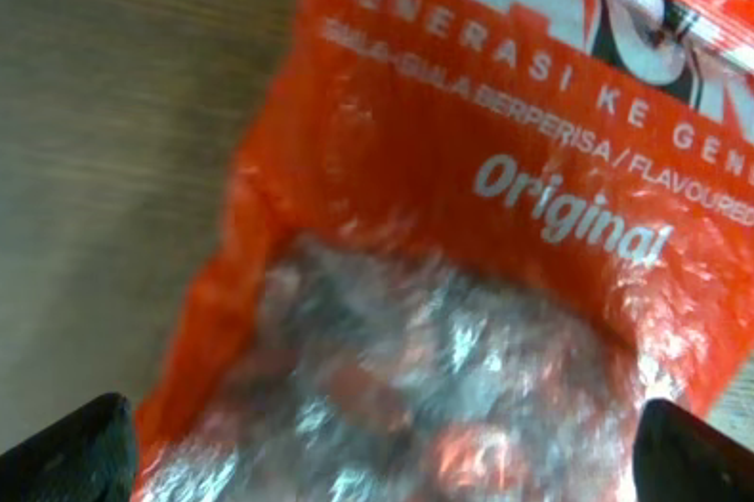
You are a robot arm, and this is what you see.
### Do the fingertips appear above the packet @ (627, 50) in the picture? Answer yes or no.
no

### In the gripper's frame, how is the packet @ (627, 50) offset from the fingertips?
right 4.2 cm, then up 5.1 cm, then forward 3.7 cm

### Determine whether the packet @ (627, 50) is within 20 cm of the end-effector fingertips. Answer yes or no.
yes

